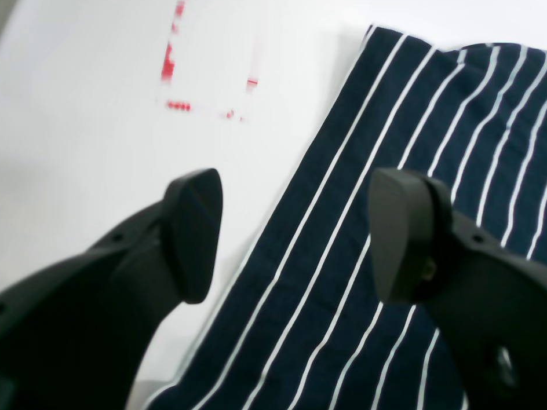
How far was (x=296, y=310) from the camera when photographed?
234mm

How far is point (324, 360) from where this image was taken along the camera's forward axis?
0.223 m

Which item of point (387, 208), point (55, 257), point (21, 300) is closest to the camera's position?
point (21, 300)

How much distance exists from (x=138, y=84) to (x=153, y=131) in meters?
0.049

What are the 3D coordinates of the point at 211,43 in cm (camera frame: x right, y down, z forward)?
(-5.6, -15.0, 30.0)

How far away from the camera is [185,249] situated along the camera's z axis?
0.090m

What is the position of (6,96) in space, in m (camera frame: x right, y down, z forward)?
(-0.223, -0.091, 0.284)

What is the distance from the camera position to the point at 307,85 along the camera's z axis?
289 millimetres

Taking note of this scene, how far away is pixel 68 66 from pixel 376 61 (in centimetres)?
27.5

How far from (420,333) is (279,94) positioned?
231 mm

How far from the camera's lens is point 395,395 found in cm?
21.4

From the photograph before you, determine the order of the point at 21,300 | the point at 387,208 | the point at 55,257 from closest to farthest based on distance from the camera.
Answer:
the point at 21,300 < the point at 387,208 < the point at 55,257

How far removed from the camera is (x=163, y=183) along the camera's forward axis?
0.862 feet

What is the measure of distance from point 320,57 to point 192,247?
26.3 centimetres

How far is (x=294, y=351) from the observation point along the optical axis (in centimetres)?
22.6

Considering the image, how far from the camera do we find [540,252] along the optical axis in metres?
0.244

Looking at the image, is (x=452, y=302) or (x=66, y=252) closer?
(x=452, y=302)

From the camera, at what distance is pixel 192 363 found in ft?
0.739

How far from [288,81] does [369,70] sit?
0.252 feet

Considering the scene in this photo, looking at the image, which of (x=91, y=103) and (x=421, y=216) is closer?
(x=421, y=216)

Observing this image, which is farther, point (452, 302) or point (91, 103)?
point (91, 103)

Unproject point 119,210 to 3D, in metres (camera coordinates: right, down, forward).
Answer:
(-0.118, 0.004, 0.257)

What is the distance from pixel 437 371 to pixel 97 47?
38.9 cm
